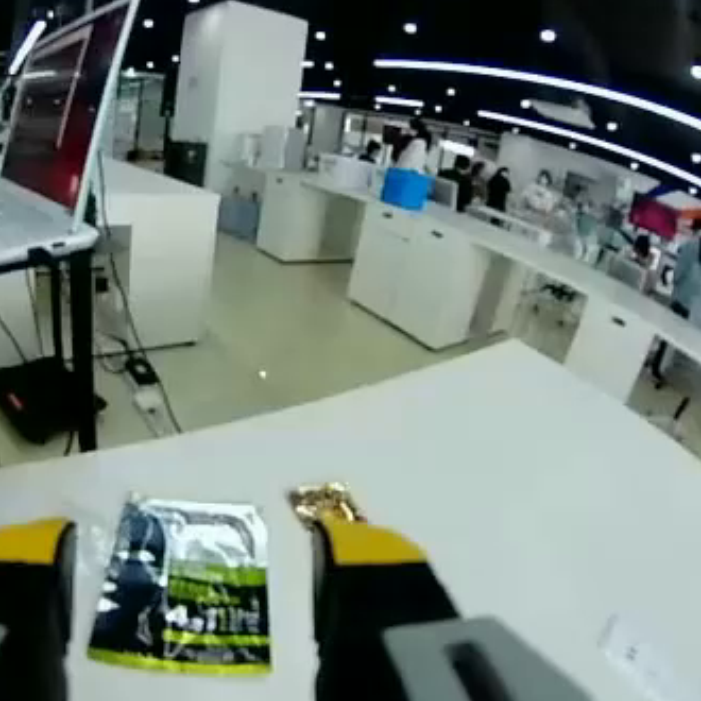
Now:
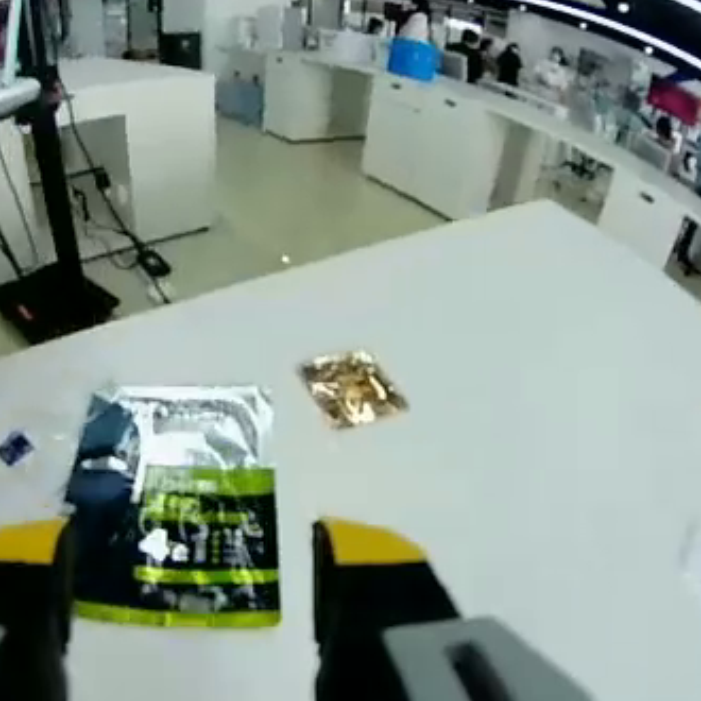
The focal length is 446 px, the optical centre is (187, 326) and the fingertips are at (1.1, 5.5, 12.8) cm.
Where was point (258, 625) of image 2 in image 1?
[254, 673]
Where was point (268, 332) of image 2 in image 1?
[265, 461]
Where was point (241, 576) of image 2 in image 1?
[242, 640]
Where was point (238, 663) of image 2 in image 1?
out of view
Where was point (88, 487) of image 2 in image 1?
[127, 572]
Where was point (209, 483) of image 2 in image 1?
[218, 575]
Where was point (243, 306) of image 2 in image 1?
[247, 439]
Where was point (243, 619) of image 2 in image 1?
[243, 668]
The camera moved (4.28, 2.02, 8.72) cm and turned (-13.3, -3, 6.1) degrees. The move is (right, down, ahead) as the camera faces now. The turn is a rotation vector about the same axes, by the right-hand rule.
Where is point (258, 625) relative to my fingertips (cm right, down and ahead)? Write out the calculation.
Match in image 1: (254, 673)
Lens distortion: too large to triangulate
Depth ≈ 17.3 cm
Right of the camera ≈ 3.3 cm
Down from the camera ≈ 14.1 cm
From the fingertips = (right, down, depth) - fingertips = (3.3, 14.1, 17.3) - (1.1, 5.5, 12.8) = (2.2, 8.6, 4.5) cm
Between the fingers? no
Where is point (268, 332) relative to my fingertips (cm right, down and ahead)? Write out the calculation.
Match in image 1: (265, 461)
Lens distortion: too large to triangulate
Depth ≈ 34.4 cm
Right of the camera ≈ 6.4 cm
Down from the camera ≈ 0.5 cm
From the fingertips = (right, down, depth) - fingertips = (6.4, 0.5, 34.4) - (1.1, 5.5, 12.8) = (5.3, -5.0, 21.6) cm
Between the fingers? no
